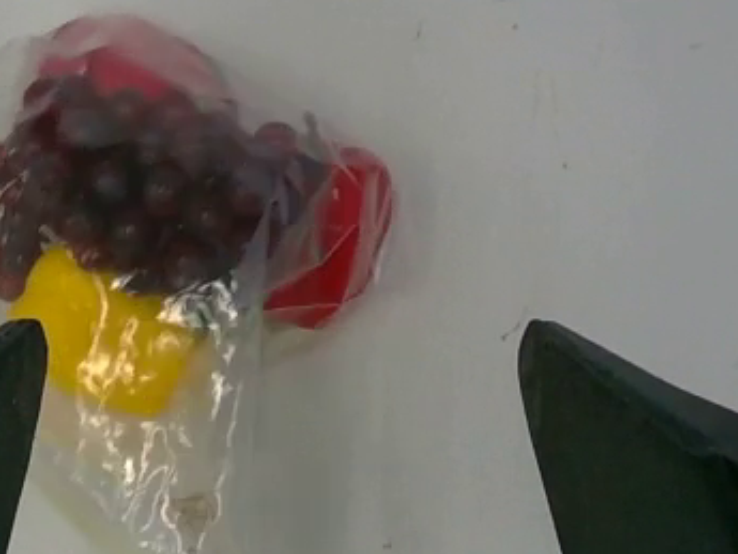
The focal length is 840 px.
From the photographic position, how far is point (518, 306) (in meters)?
0.457

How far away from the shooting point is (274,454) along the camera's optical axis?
414 millimetres

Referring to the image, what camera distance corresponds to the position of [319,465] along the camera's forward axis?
1.364ft

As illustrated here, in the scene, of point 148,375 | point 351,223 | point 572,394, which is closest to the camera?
point 572,394

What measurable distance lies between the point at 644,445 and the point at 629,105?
44.0 cm

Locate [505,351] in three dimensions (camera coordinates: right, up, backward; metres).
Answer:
(0.070, -0.038, -0.448)

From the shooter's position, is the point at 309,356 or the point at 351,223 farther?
the point at 309,356

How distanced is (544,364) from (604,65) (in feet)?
1.366

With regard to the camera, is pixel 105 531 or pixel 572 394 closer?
pixel 572 394

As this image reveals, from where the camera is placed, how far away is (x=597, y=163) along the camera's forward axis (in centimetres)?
49.3

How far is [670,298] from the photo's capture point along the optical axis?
47.0 cm

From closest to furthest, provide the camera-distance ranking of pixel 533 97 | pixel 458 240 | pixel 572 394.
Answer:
pixel 572 394 < pixel 458 240 < pixel 533 97

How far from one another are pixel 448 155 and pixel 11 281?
250 mm

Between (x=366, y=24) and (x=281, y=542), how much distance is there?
30.1cm

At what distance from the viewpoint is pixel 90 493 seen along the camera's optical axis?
0.397m

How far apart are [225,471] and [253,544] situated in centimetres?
3.6

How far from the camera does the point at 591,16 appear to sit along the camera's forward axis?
52.7cm

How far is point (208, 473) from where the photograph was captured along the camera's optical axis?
0.407m

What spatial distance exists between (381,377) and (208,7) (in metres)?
0.247

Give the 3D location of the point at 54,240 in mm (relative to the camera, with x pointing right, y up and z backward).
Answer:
(-132, 15, -340)

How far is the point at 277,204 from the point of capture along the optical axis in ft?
1.165

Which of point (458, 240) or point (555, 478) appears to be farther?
point (458, 240)

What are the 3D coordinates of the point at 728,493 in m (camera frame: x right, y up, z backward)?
(0.034, -0.021, -0.085)
